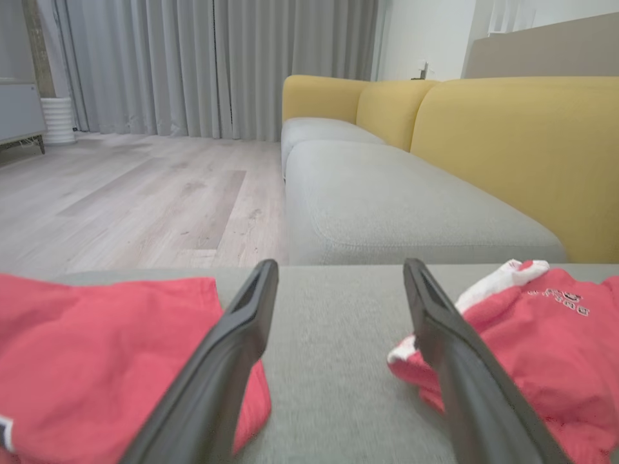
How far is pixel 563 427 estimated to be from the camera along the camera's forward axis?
15.9cm

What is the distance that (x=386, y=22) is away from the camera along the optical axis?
289.1cm

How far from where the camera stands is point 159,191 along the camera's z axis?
1.783m

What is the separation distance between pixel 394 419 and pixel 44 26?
390.4cm

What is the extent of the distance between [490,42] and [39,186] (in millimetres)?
2417

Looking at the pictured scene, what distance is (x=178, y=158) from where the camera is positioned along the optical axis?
8.396ft

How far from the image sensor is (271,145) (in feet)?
10.542

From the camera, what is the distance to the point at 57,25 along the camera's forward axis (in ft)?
9.781

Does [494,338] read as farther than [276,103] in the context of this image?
No

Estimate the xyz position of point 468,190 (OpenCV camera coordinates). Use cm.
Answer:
(43.8, -11.6, 83.5)

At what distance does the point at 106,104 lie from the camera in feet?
10.761

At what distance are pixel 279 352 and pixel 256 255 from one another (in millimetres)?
930

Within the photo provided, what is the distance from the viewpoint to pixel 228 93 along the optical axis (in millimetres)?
3350

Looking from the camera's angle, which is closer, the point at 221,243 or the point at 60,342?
the point at 60,342

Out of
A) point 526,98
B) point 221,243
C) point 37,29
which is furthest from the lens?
point 37,29

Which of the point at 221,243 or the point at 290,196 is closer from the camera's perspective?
the point at 290,196

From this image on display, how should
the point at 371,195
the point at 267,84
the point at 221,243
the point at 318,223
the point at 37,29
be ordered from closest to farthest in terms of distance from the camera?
1. the point at 318,223
2. the point at 371,195
3. the point at 221,243
4. the point at 37,29
5. the point at 267,84

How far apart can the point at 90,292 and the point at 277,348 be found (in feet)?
0.510

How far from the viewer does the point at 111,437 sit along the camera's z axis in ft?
0.519

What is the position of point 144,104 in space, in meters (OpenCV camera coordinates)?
(-1.635, -1.269, 3.320)

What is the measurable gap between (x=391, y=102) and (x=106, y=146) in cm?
239.3

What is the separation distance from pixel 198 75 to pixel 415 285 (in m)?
3.709

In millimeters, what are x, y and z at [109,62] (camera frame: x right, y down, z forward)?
(-1875, -1603, 3144)
